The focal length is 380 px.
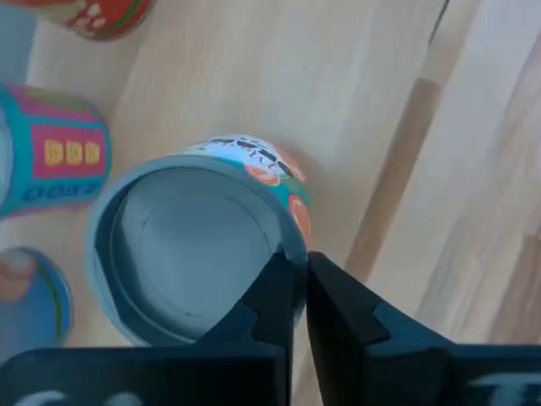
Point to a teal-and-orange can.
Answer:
[194,248]

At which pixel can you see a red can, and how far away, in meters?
[88,7], 0.167 meters

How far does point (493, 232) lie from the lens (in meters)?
0.291

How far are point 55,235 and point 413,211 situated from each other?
10.07 inches

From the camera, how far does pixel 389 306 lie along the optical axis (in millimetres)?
73

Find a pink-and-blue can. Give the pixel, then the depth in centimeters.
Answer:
(1, 148), 16.1 centimeters

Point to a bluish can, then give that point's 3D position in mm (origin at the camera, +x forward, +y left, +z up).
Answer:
[6,289], at (180, 128, -42)

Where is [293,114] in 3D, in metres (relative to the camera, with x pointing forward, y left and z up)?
(0.179, -0.011, 0.042)

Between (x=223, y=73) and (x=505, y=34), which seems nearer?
(x=223, y=73)

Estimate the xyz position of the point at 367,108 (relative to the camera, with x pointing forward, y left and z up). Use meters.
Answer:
(0.171, -0.043, 0.042)

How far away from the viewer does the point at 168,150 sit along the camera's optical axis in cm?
20.1

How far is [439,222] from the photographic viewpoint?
30.1 cm

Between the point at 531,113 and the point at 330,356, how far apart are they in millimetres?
284

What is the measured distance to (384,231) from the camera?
1.025 feet

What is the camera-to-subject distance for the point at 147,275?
0.126 metres

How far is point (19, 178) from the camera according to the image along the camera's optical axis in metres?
0.162

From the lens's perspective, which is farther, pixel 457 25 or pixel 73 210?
pixel 457 25

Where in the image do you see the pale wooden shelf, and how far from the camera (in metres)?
[377, 95], 0.169 metres

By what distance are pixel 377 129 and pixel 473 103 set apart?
16.3 cm

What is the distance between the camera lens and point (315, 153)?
0.179m

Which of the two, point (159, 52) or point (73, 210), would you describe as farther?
point (73, 210)

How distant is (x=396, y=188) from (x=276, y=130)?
160 mm
